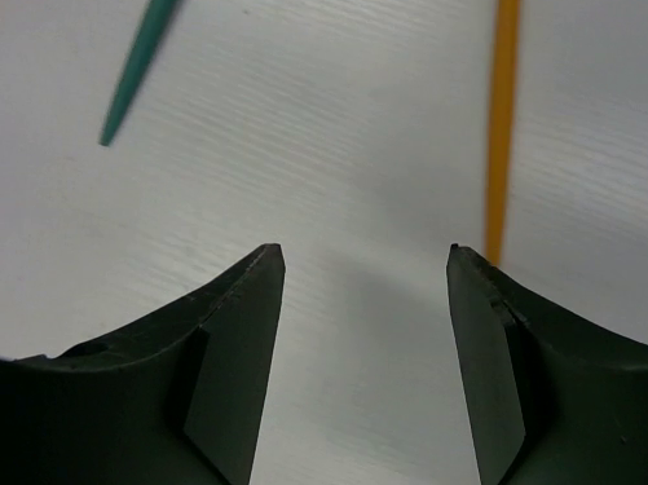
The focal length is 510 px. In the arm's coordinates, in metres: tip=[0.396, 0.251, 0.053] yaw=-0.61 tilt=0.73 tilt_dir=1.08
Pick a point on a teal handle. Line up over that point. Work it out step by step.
Teal handle: at (161, 13)
Spot straight below the gripper: (377, 224)
Error right in the picture ~ -0.079 m
Error up in the picture ~ 0.079 m
Picture right, in the arm's axes = (cos(yaw), sin(yaw)) = (cos(-0.61), sin(-0.61)) = (0.820, -0.573)
Picture up, in the arm's axes = (-sin(yaw), cos(yaw)) = (0.573, 0.820)
Move = error right * picture right + error up * picture up = -0.079 * (0.820, -0.573) + 0.079 * (0.573, 0.820) = (-0.020, 0.110) m
New position = tip + move = (0.396, 0.251) + (-0.020, 0.110) = (0.376, 0.361) m
Distance to move = sqrt((-0.020)**2 + 0.110**2) = 0.112 m
Already lined up (within 0.02 m)? 0.112 >= 0.02, so no
